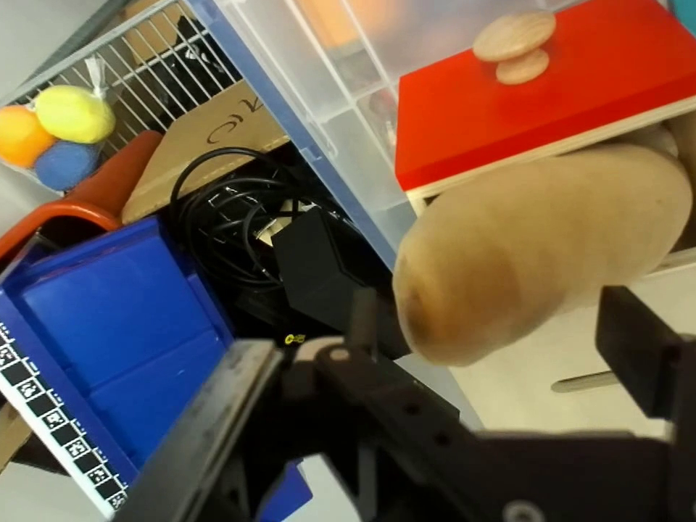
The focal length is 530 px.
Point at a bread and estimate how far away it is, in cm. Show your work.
Location: (562, 225)
Endpoints: (501, 167), (572, 308)
Size in pixels = √((572 - 501)² + (308 - 167)²) = 158 px
True size ≈ 5.4 cm
Distance from the camera = focal length × true size / size in pixels = 530 × 5.4 / 158 = 18.1 cm
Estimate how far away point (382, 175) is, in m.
0.320
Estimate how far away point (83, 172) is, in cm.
66.2
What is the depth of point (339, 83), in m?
0.275
